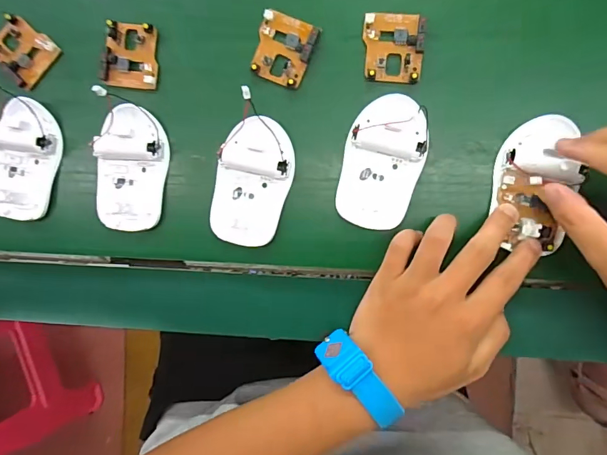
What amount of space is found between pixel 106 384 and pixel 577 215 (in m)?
1.338

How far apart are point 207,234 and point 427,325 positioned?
17.6cm

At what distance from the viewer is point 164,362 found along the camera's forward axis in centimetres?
57.4

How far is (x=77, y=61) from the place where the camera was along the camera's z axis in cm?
34.7

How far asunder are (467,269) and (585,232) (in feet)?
0.231

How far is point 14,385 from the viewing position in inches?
48.61

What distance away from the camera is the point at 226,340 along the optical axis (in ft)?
2.042

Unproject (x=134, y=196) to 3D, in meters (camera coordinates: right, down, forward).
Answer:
(-0.135, -0.025, 0.334)

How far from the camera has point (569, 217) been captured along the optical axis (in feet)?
0.847

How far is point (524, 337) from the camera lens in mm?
319

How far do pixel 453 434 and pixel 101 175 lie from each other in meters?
0.384

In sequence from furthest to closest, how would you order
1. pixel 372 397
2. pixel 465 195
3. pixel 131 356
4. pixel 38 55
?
pixel 131 356 > pixel 38 55 > pixel 465 195 > pixel 372 397

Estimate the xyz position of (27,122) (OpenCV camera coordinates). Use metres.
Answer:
(-0.223, -0.085, 0.339)

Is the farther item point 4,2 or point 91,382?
point 91,382

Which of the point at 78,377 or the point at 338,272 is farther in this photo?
the point at 78,377

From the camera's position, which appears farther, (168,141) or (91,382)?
(91,382)

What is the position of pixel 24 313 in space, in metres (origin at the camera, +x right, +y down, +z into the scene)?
(-0.255, 0.079, 0.384)

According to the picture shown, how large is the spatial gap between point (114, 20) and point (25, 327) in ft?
3.119

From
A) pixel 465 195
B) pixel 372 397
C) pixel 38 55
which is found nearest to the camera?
pixel 372 397

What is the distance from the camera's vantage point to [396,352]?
0.274 m

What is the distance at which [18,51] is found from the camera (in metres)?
0.348

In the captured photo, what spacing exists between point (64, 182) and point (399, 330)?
0.295 metres

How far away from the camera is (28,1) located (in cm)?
35.3
